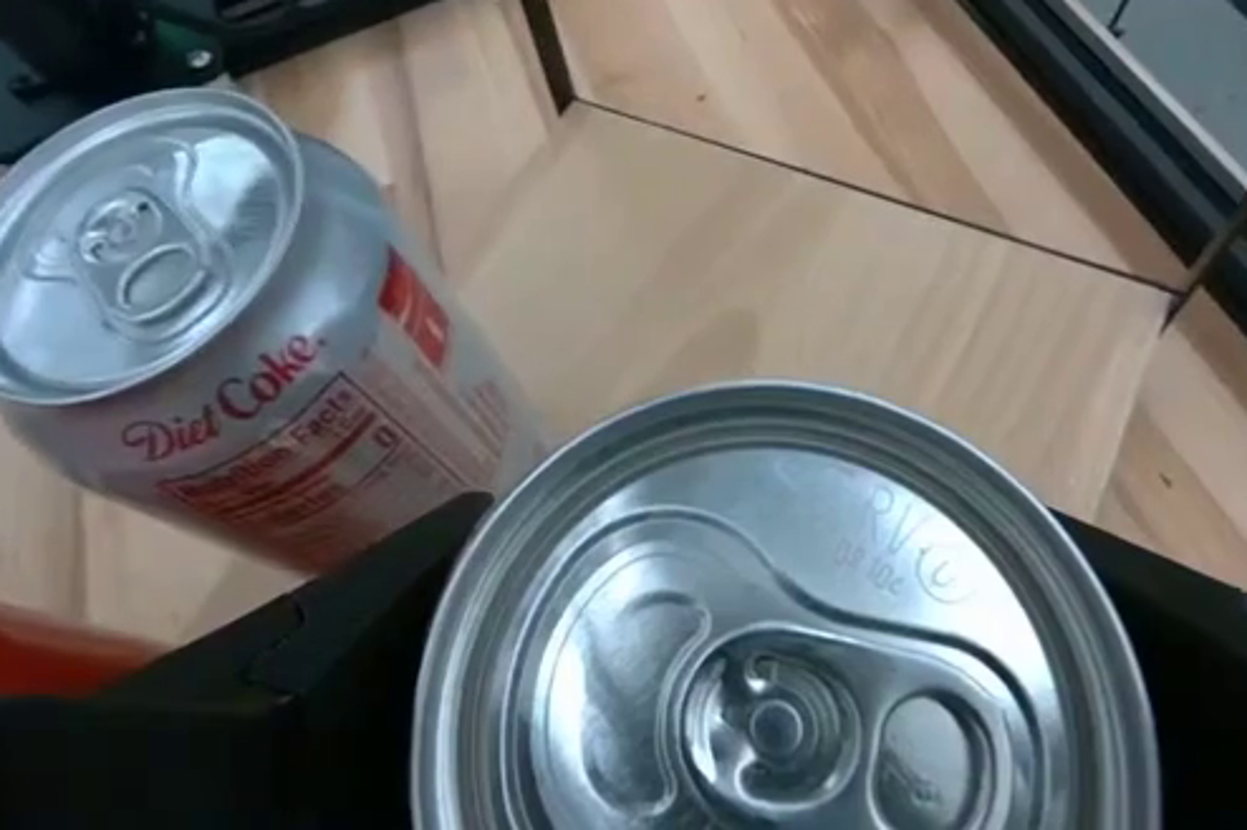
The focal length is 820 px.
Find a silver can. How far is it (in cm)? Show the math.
Pixel: (781, 624)
Opposite edges: (440, 606), (1114, 606)
Span in pixels = 1114 - 440 = 674 px
Real span ≈ 5.7 cm
Distance = focal length × real span / span in pixels = 820 × 5.7 / 674 = 6.9 cm
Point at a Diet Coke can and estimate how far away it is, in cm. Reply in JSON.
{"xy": [190, 339], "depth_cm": 10.5}
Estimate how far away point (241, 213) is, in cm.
11.2
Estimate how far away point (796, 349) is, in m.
0.229
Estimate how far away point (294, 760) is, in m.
0.059
